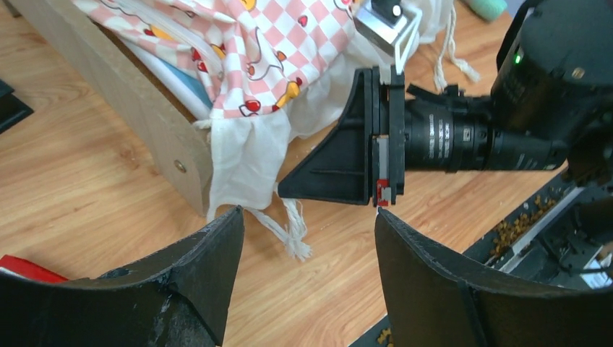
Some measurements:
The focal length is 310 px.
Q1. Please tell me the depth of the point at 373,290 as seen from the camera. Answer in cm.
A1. 35.1 cm

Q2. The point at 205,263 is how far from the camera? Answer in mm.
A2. 93 mm

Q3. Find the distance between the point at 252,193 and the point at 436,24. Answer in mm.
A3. 339 mm

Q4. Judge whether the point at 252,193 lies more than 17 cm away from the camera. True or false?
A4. true

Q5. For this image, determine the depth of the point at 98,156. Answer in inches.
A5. 12.6 in

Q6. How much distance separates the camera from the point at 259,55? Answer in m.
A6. 0.257 m

